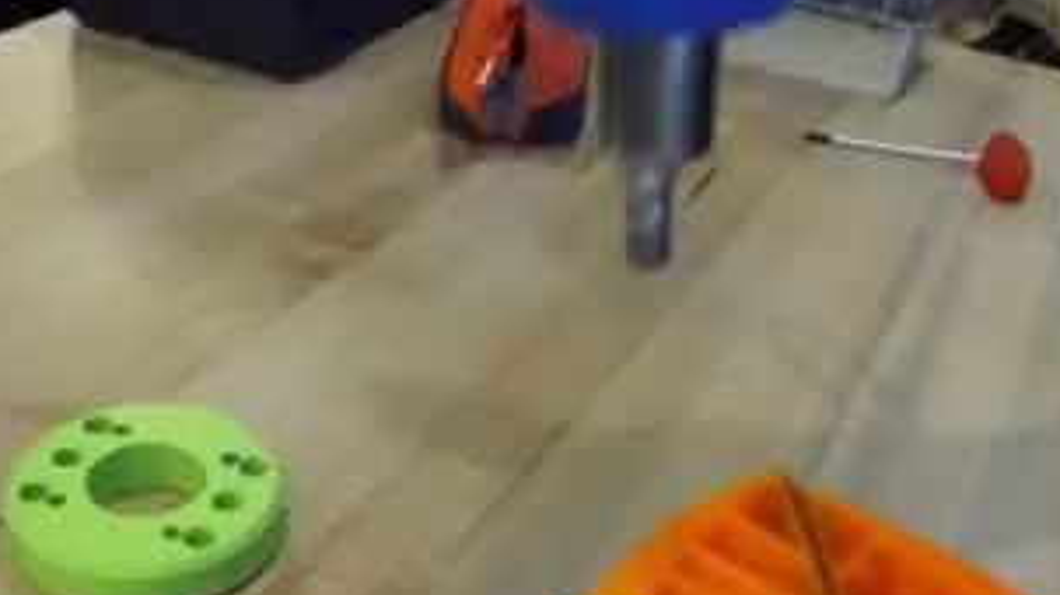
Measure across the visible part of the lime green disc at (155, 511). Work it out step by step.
Real size ≈ 8.5 cm
Endpoints: (5, 511), (281, 511)
Size in the image = 281 - 5 = 276 px
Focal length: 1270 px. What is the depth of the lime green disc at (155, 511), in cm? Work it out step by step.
Distance = focal length * real size / size in the image = 1270 * 8.5 / 276 = 39.1 cm
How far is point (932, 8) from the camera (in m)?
0.776
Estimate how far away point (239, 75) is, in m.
0.744
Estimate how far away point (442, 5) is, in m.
0.869
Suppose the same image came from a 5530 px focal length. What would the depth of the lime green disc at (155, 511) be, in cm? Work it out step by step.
Distance = focal length * real size / size in the image = 5530 * 8.5 / 276 = 170.3 cm
